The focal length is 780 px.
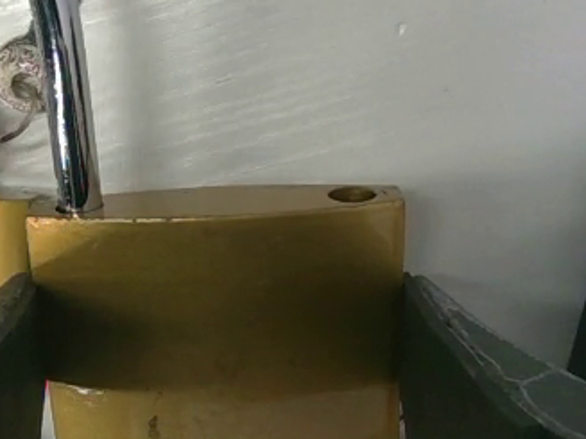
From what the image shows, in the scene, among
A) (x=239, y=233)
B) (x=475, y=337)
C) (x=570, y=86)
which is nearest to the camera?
(x=475, y=337)

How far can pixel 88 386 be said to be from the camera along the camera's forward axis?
0.136 metres

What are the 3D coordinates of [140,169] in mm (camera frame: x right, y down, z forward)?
(-31, -10, 156)

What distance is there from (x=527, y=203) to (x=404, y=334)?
0.041 metres

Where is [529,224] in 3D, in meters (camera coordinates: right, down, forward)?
(0.046, 0.001, 0.156)

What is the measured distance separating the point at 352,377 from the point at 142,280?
0.134 ft

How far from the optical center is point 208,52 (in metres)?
0.151

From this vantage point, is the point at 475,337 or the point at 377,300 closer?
the point at 475,337

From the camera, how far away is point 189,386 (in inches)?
5.33

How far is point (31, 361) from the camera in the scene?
11.9 centimetres

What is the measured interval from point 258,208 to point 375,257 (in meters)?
0.022

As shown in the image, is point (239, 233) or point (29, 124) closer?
point (239, 233)

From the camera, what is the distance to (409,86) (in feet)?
0.498

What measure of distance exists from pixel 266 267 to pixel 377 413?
3.5cm

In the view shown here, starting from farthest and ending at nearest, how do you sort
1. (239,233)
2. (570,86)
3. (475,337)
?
(570,86), (239,233), (475,337)

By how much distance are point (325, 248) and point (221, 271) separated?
0.059 ft

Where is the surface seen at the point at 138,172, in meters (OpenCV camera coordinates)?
(-0.032, -0.010, 0.156)

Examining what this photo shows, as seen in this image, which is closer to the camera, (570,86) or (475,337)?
(475,337)

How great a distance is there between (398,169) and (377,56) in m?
0.022

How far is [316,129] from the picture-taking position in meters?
0.154

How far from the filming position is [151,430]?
0.138 metres

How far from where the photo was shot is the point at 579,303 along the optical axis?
15.9 cm

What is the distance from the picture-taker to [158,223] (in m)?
0.129
